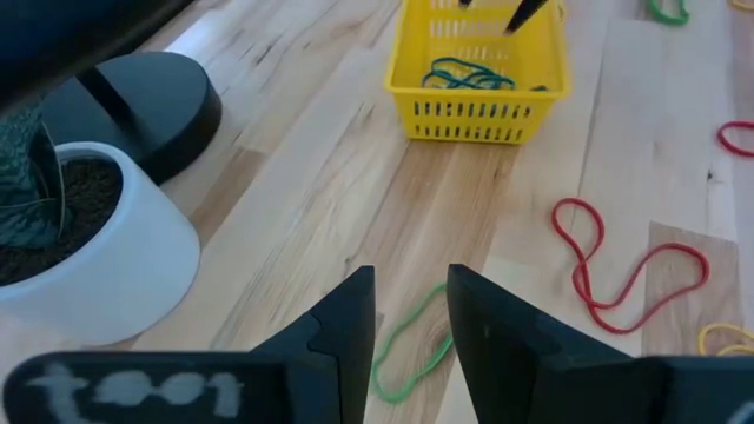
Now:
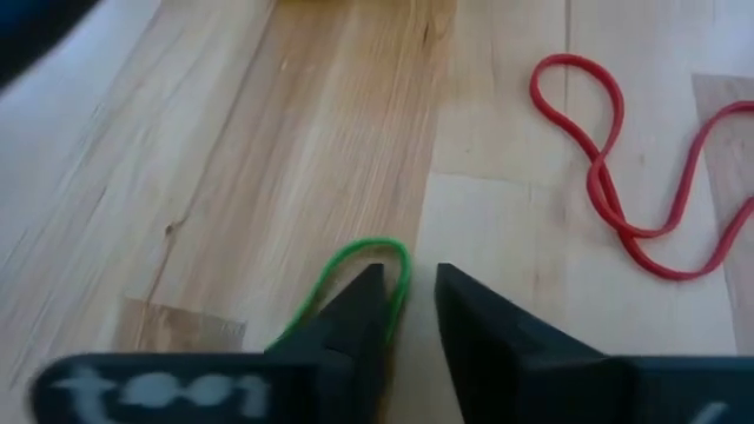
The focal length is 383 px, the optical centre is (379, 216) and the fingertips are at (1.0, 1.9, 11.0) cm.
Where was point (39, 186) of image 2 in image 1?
[279, 227]
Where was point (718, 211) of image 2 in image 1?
[646, 301]
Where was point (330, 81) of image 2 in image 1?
[439, 192]
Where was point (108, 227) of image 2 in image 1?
[315, 254]
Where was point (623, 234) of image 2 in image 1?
[589, 305]
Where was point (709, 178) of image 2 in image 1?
[645, 282]
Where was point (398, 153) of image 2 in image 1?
[472, 240]
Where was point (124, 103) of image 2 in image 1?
[324, 187]
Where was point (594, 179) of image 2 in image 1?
[578, 272]
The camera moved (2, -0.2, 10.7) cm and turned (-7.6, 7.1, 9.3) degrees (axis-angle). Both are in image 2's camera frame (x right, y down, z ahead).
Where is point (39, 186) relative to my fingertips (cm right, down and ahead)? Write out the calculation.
In image 1: (279, 227)
Lens distortion: small
Corrected for the turn = (279, 227) rotated by (7.6, -7.1, -9.3) degrees = (225, 196)
Shift in x = 225 - 39 = 186 px
Pixels from centre = 225 - 379 = -154 px
Depth = (focal length * move right - pixels from centre * move ahead) / shift = (383 * 2 - (-154) * 10.7) / 186 = (766 - (-1647.8)) / 186 = 2413.8 / 186 = 13.0 cm
Right of the camera: about -11.7 cm
Down from the camera: about -1.0 cm
From the fingertips = (right, down, depth) - fingertips = (-11.7, -1.0, 13.0) - (1.0, 1.9, 11.0) = (-12.7, -2.9, 2.0) cm
Is that point where the fingertips would close? no
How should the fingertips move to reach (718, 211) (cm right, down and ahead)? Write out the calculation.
In image 1: (646, 301)
Lens distortion: small
Corrected for the turn = (646, 301) rotated by (7.6, -7.1, -9.3) degrees = (583, 208)
Shift in x = 583 - 718 = -135 px
Pixels from centre = 583 - 379 = 204 px
Depth = (focal length * move right - pixels from centre * move ahead) / shift = (383 * 2 - 204 * 10.7) / (-135) = (766 - 2182.8) / (-135) = -1416.8 / (-135) = 10.5 cm
Right of the camera = (x - centre x) * depth / focal length = (718 - 379) * 10.5 / 383 = 9.3 cm
Down from the camera = (y - centre y) * depth / focal length = (211 - 216) * 10.5 / 383 = -0.1 cm
From the fingertips = (right, down, depth) - fingertips = (9.3, -0.1, 10.5) - (1.0, 1.9, 11.0) = (8.3, -2.0, -0.5) cm
Is that point where the fingertips would close? no
